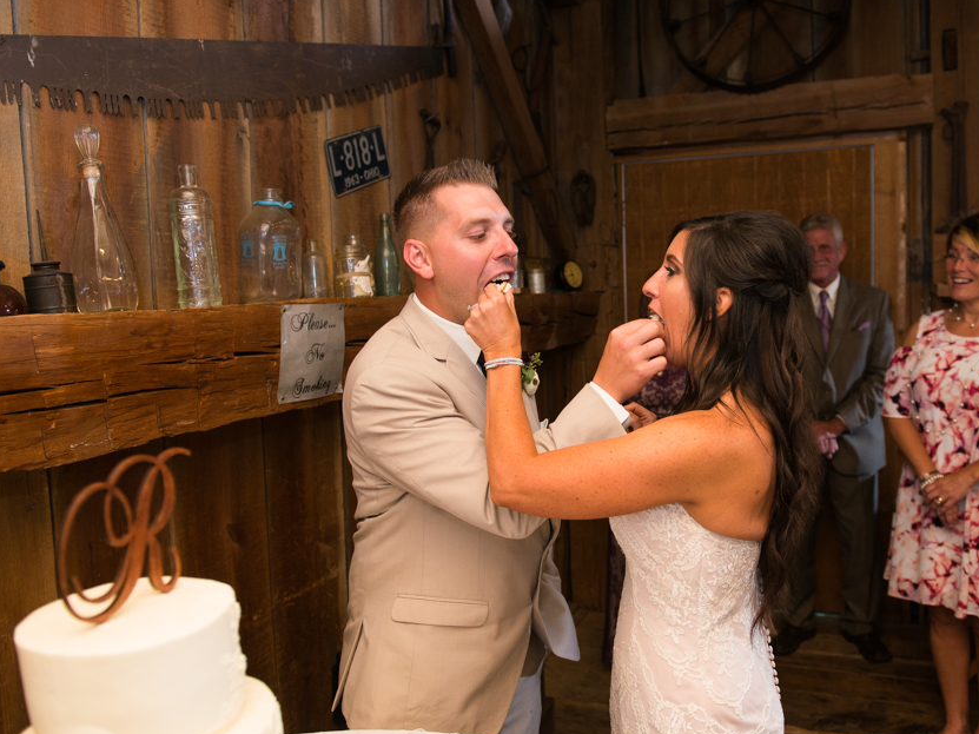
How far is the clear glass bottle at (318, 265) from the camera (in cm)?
204.3
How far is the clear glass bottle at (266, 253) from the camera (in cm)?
179.0
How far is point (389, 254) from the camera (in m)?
2.25
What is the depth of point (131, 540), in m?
0.75
